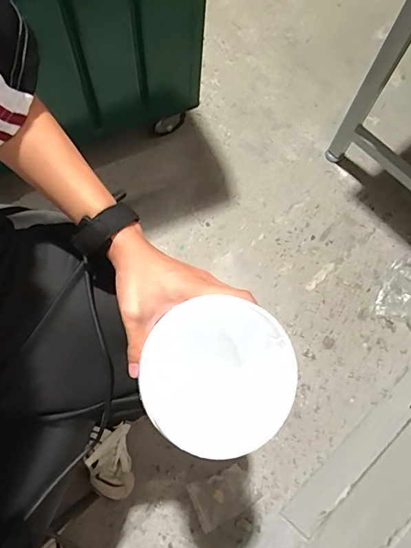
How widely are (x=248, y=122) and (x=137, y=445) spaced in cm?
82.3

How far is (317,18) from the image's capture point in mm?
1141

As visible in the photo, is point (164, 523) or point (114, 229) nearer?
point (114, 229)

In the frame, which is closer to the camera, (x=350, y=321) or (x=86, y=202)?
(x=86, y=202)

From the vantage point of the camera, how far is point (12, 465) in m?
0.416

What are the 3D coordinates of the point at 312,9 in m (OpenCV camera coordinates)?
(0.295, -0.734, 1.153)

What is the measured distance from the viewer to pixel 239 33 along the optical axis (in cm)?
111.8

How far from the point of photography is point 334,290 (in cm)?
95.6

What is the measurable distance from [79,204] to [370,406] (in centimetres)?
79.1

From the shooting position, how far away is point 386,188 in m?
0.981

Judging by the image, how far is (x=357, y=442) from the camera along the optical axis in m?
0.850

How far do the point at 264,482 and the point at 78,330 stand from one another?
615 millimetres

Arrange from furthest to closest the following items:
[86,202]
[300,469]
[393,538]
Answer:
1. [300,469]
2. [393,538]
3. [86,202]

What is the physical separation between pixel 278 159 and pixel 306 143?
8.3 cm

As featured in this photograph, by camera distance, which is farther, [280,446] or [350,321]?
[350,321]

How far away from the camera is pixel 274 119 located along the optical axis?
1048mm

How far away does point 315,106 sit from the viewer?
105.3 centimetres

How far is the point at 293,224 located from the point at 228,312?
712mm

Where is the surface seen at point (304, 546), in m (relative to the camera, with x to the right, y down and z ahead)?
(0.157, 0.433, 0.627)

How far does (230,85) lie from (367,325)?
70.7 cm

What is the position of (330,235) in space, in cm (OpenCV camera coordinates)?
(30.6, -9.2, 99.6)

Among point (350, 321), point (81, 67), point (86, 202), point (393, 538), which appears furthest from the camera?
point (350, 321)

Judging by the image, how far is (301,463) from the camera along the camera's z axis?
84.2cm
